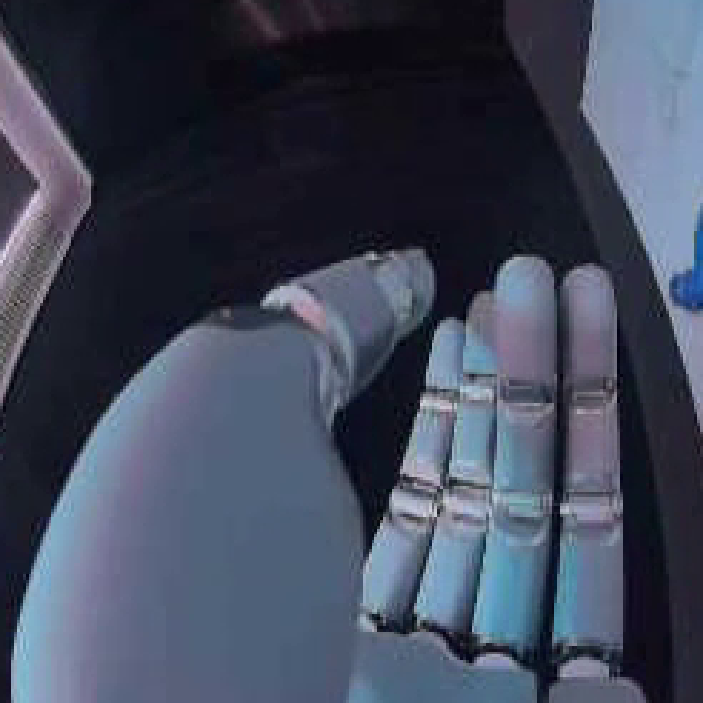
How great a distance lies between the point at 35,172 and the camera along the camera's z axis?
4.707ft

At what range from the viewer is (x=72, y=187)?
161.4 cm

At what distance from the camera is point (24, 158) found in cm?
136.9

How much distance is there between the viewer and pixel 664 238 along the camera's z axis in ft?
0.752

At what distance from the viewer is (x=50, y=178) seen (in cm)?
150.1

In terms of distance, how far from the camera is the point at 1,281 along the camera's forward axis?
1239 millimetres
